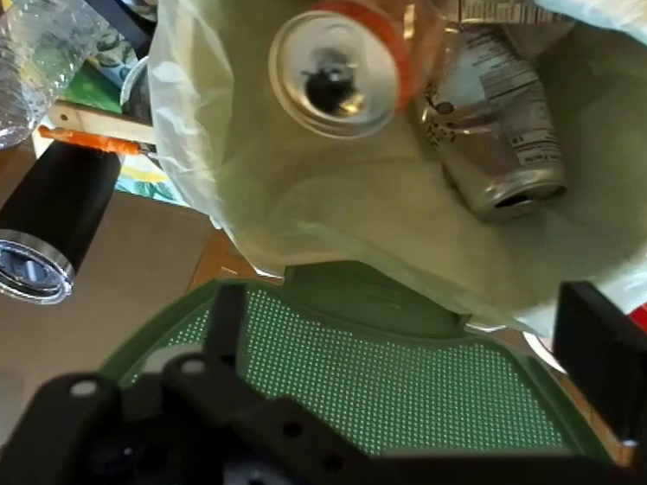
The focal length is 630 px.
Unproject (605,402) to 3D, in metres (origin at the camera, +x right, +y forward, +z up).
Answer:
(0.060, 0.141, -0.034)

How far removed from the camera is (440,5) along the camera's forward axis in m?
0.37

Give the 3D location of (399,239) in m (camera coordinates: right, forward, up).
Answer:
(0.043, 0.370, 0.002)

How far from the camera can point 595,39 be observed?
420mm

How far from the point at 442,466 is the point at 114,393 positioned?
55mm

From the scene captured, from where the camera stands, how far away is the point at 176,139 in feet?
1.02

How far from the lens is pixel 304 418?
0.09 m

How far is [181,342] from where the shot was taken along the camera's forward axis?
0.33 m

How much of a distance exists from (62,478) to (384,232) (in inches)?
11.54

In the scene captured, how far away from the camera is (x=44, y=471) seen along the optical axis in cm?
8.8

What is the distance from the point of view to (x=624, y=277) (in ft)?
1.13

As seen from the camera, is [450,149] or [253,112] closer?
[253,112]

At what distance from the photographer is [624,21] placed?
25.6 centimetres

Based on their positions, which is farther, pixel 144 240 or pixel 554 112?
pixel 144 240

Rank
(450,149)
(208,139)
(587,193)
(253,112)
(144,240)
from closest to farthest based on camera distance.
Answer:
(208,139)
(253,112)
(587,193)
(450,149)
(144,240)

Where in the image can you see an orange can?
(404, 28)

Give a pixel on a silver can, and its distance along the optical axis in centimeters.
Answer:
(495,118), 39.3 centimeters

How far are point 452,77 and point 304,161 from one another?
0.360 ft

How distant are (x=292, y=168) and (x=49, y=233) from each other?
0.919 ft
